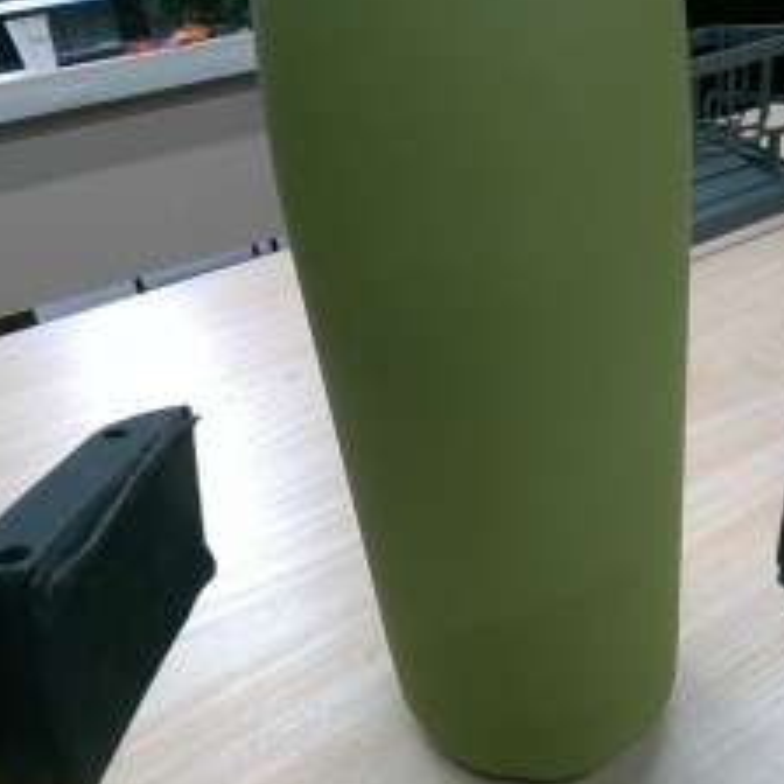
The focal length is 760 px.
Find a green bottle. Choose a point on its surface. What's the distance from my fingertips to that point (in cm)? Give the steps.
Where the fingertips would meet: at (495, 443), depth ~ 11.4 cm
Green bottle: at (477, 117), depth ~ 10.3 cm
Forward = object depth - fingertip depth = 10.3 - 11.4 = -1.1 cm
Right of the fingertips ~ -0.3 cm
Down from the fingertips ~ -4.5 cm
Straight-line distance = sqrt(forward**2 + right**2 + down**2) = sqrt((-1.1)**2 + (-0.3)**2 + (-4.5)**2) = 4.6 cm
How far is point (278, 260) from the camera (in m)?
0.56
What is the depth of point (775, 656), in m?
0.20
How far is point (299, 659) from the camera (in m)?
0.22
